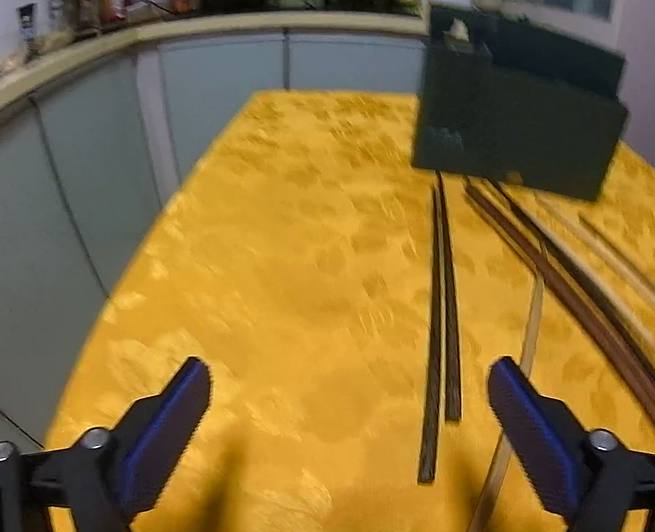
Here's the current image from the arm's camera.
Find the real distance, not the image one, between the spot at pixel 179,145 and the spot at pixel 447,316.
about 107.1cm
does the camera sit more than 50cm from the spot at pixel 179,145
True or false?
true
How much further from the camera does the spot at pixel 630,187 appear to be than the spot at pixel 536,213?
about 6.6cm
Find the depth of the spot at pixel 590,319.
about 19.9cm
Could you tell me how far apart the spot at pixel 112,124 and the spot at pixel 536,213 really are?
about 96.9cm
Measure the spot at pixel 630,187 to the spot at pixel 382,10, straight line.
about 87.9cm
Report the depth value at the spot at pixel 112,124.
about 81.8cm
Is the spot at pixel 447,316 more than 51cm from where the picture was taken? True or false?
false
